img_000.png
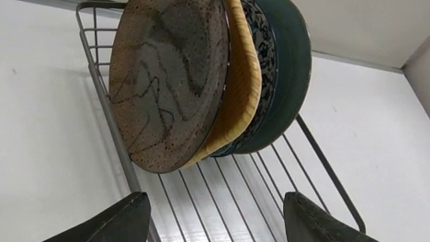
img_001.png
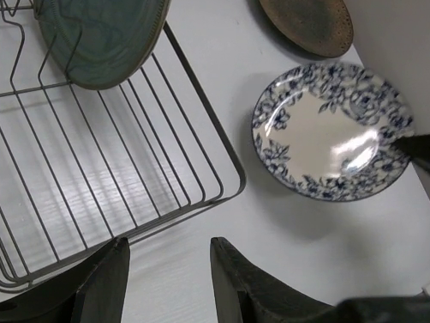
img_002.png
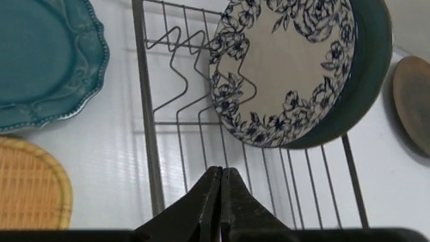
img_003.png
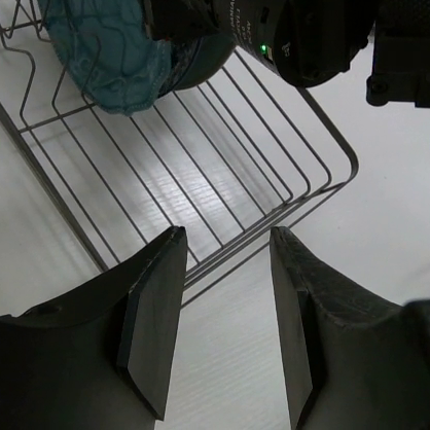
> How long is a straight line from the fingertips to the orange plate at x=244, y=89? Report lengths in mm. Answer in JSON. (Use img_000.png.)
{"result_mm": 236}
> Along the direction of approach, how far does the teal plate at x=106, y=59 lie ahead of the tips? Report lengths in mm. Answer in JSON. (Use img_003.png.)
{"result_mm": 241}
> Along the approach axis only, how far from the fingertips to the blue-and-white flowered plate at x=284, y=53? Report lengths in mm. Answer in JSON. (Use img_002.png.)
{"result_mm": 237}
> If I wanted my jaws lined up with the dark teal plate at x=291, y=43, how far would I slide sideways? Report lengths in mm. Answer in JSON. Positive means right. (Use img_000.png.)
{"right_mm": 79}
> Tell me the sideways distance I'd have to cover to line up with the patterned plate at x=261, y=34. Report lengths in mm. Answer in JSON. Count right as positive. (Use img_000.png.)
{"right_mm": 43}
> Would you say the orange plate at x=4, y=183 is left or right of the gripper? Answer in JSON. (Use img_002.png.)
{"result": "left"}
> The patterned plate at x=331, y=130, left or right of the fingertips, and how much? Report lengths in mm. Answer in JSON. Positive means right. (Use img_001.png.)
{"right_mm": 221}
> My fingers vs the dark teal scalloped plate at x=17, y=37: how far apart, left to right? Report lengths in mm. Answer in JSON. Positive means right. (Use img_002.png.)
{"right_mm": -227}
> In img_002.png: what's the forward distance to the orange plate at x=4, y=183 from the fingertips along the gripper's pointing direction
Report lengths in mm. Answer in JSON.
{"result_mm": 79}
